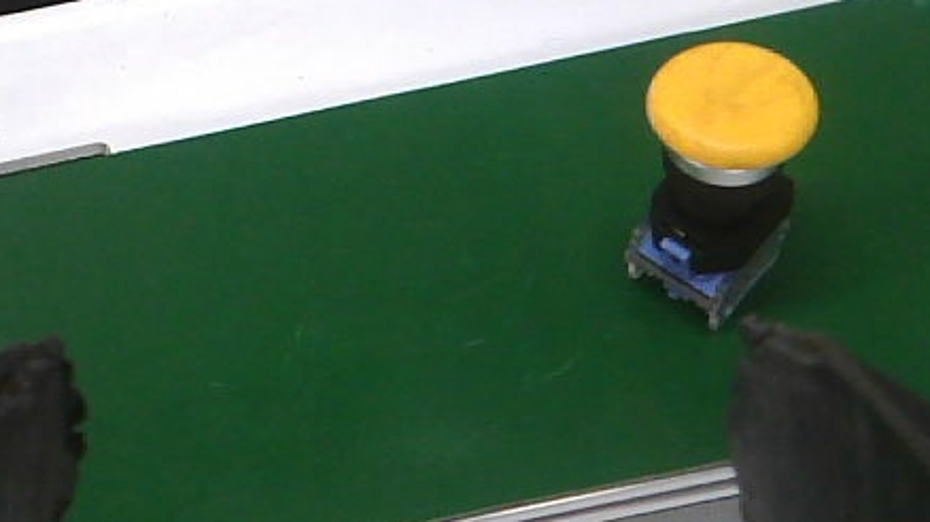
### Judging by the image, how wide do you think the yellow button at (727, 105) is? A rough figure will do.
0.04 m

